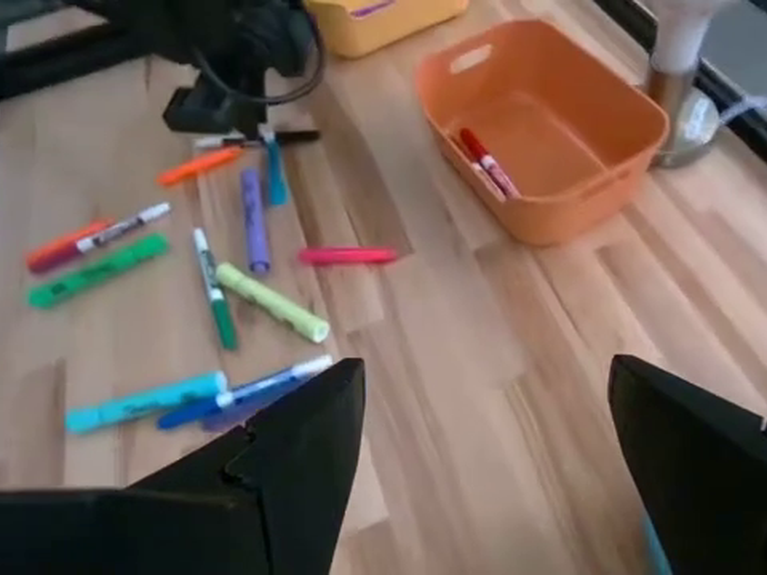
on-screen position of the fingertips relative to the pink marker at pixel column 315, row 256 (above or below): below
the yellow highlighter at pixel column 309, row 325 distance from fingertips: 13 inches
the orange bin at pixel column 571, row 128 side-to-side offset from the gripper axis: 4 inches to the right
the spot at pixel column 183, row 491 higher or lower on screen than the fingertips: lower
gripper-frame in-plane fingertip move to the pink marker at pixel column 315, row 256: 5 inches to the left / 3 inches down
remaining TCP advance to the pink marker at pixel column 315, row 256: 13 inches
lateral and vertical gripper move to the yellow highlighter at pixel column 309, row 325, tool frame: 5 inches to the left / 5 inches down
